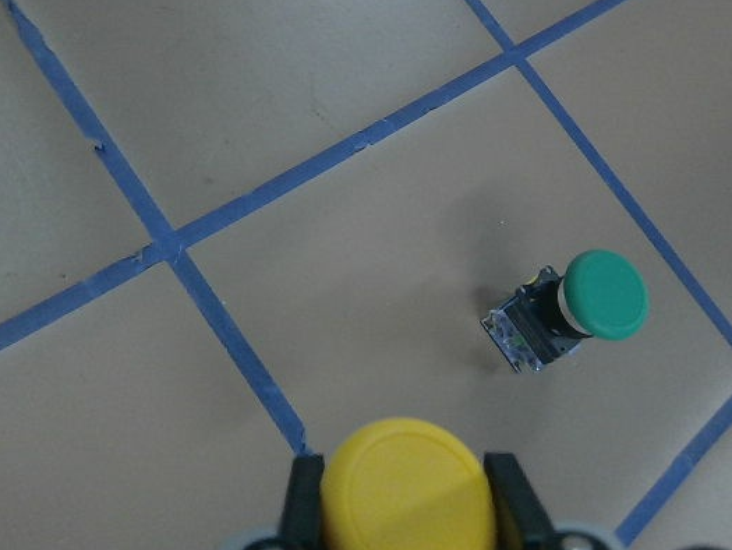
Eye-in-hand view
Query: Check whether the distance from the camera to the spot at pixel (487, 309) exceeds 50cm.
Result: No
Query: Tell me the distance between the camera and the spot at pixel (135, 120). Answer in cm. Number only.
Result: 31.3
Query: How far off is the spot at pixel (237, 133) from whoever took this picture? Answer in cm. Number only.
Result: 32.7
Query: Work out whether the spot at pixel (166, 525) or the spot at pixel (329, 360) is the more distant one.
Result: spot at pixel (329, 360)
Query: The spot at pixel (700, 64) is how far from the camera? Answer in cm. Number only.
Result: 44.5
Query: Quick one: depth of the spot at pixel (247, 137)? Answer in cm. Number only.
Result: 32.8
Query: What distance separates the spot at pixel (135, 120) from the spot at pixel (247, 137)? Answer in cm. Number only.
Result: 5.4
